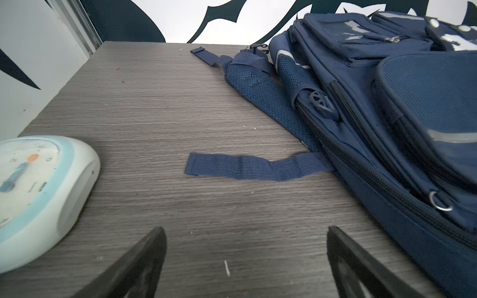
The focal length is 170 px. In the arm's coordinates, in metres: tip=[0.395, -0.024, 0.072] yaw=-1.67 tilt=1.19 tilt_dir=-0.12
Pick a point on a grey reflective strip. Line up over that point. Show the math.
Grey reflective strip: at (438, 135)
Where the gripper would land: (239, 259)
Error right in the image ~ 0.158 m
Error up in the image ~ 0.067 m
Image right, in the arm's axes = (cos(yaw), sin(yaw)) = (cos(-1.67), sin(-1.67)) = (-0.099, -0.995)
Image up, in the arm's axes = (-sin(yaw), cos(yaw)) = (0.995, -0.099)
Move = error right * image right + error up * image up = 0.158 * (-0.099, -0.995) + 0.067 * (0.995, -0.099) = (0.051, -0.164) m
Target = tip + move = (0.395, -0.024) + (0.051, -0.164) = (0.446, -0.188) m
Length of the move = sqrt(0.051**2 + (-0.164)**2) = 0.172 m
Lined up already (within 0.02 m)? 0.172 >= 0.02, so no
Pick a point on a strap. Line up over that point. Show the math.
Strap: at (244, 167)
Where the gripper would land: (239, 259)
Error right in the image ~ 0.004 m
Error up in the image ~ 0.078 m
Image right, in the arm's axes = (cos(yaw), sin(yaw)) = (cos(-1.67), sin(-1.67)) = (-0.099, -0.995)
Image up, in the arm's axes = (-sin(yaw), cos(yaw)) = (0.995, -0.099)
Move = error right * image right + error up * image up = 0.004 * (-0.099, -0.995) + 0.078 * (0.995, -0.099) = (0.077, -0.012) m
Target = tip + move = (0.395, -0.024) + (0.077, -0.012) = (0.472, -0.036) m
Length of the move = sqrt(0.077**2 + (-0.012)**2) = 0.078 m
Lined up already (within 0.02 m)? 0.078 >= 0.02, so no
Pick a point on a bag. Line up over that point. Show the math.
Bag: at (370, 87)
Where the gripper would land: (239, 259)
Error right in the image ~ 0.148 m
Error up in the image ~ 0.147 m
Image right, in the arm's axes = (cos(yaw), sin(yaw)) = (cos(-1.67), sin(-1.67)) = (-0.099, -0.995)
Image up, in the arm's axes = (-sin(yaw), cos(yaw)) = (0.995, -0.099)
Move = error right * image right + error up * image up = 0.148 * (-0.099, -0.995) + 0.147 * (0.995, -0.099) = (0.132, -0.162) m
Target = tip + move = (0.395, -0.024) + (0.132, -0.162) = (0.527, -0.186) m
Length of the move = sqrt(0.132**2 + (-0.162)**2) = 0.209 m
Lined up already (within 0.02 m)? 0.209 >= 0.02, so no
